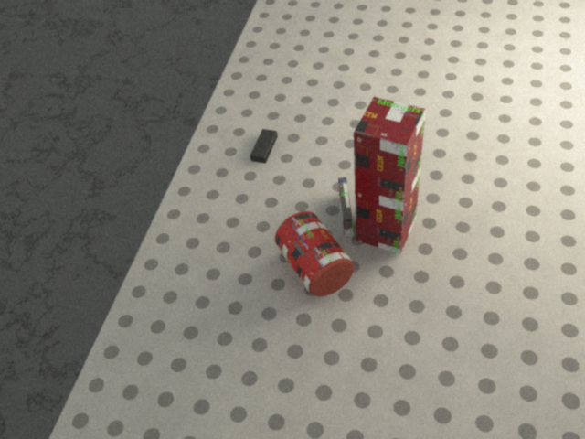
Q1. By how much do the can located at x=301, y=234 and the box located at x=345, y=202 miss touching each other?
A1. 30 mm

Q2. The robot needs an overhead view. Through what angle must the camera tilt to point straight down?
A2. 40°

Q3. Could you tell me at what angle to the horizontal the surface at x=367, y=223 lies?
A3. 90°

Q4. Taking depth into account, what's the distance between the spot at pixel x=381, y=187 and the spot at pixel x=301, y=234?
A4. 133 mm

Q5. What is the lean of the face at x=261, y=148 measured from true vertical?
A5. 89°

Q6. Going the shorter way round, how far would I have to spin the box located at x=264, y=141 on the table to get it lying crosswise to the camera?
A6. 73°

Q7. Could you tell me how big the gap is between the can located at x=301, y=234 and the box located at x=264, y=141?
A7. 178 mm

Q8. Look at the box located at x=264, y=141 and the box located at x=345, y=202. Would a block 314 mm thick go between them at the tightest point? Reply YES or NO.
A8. NO

